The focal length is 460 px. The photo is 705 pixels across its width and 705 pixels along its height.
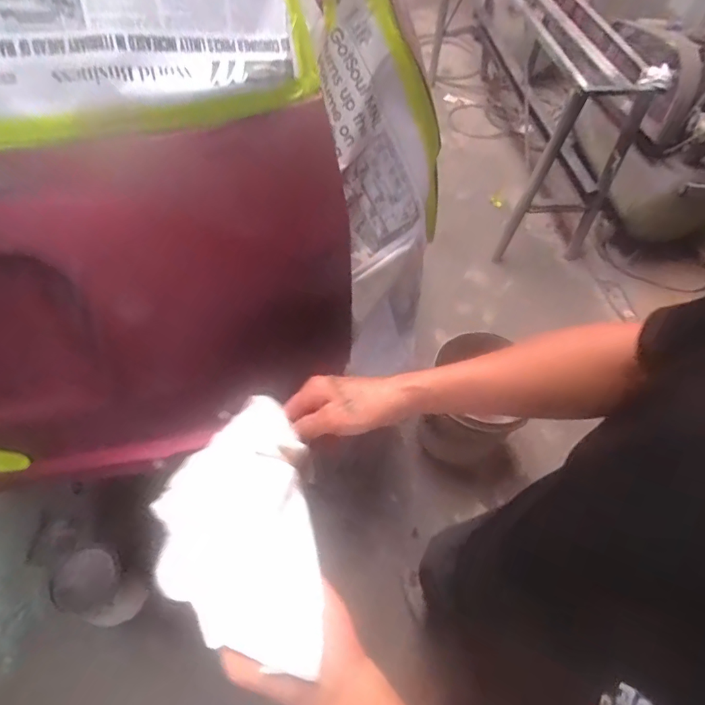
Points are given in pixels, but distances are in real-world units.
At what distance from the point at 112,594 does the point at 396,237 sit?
103.6cm

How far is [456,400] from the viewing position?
0.454 metres

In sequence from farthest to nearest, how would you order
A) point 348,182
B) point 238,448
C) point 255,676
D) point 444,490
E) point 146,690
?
point 444,490 > point 146,690 > point 348,182 > point 238,448 > point 255,676

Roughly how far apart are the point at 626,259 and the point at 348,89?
1.616 metres

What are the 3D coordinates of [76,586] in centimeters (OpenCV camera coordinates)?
(-63.9, 54.0, 106.4)

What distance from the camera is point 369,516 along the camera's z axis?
1432mm

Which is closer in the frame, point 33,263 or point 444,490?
point 33,263

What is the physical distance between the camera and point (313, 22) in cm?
53.7

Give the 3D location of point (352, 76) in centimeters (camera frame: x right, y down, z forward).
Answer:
(0.0, -34.1, 57.0)

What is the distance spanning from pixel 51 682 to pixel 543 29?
225.0 centimetres

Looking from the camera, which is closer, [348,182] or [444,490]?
[348,182]

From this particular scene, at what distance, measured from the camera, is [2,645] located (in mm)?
1149

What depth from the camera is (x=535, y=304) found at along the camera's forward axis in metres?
1.797

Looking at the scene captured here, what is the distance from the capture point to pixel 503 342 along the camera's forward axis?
1287mm

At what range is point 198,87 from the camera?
0.426 m

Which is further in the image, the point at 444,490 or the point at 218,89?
the point at 444,490

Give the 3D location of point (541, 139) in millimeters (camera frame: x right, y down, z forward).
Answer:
(818, -924, 1993)

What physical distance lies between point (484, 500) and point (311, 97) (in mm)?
1272

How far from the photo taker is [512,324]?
1.798 meters

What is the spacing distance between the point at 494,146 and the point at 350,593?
199.0 cm

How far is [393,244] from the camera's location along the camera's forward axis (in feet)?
2.332

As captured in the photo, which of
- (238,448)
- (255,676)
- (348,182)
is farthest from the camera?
(348,182)

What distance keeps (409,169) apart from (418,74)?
0.114 metres
